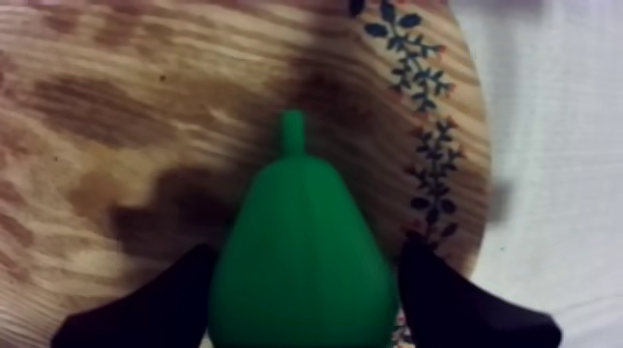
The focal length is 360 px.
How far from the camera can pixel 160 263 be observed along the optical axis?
0.131 metres

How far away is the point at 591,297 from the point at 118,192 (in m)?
0.265

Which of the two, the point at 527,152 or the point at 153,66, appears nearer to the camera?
the point at 153,66

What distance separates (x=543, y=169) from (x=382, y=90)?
8.5 centimetres

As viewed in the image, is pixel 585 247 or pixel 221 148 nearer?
pixel 221 148

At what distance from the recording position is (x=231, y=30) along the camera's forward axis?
4.12 inches

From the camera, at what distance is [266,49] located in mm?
108

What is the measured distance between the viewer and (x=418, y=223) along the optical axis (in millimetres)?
130

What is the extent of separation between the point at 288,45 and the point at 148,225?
0.083 metres

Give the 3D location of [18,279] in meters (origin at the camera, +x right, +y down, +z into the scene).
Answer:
(-0.150, 0.052, 0.126)

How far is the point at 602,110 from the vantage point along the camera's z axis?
130 mm

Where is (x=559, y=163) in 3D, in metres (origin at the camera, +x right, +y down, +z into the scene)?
(0.107, -0.005, 0.137)

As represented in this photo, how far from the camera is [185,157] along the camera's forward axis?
0.118 meters

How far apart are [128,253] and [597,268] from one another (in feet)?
0.815

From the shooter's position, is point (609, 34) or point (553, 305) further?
point (553, 305)

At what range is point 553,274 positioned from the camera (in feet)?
0.525

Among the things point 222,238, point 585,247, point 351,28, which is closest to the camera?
point 351,28

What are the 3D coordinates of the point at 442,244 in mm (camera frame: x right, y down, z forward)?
(47, 27, 133)

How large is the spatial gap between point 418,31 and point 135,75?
0.309 feet

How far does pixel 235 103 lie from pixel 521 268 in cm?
15.1

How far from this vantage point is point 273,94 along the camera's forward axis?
0.114m

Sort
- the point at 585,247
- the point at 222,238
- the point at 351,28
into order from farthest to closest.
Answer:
the point at 585,247 > the point at 222,238 > the point at 351,28

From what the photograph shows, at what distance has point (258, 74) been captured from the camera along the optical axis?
11.1 centimetres
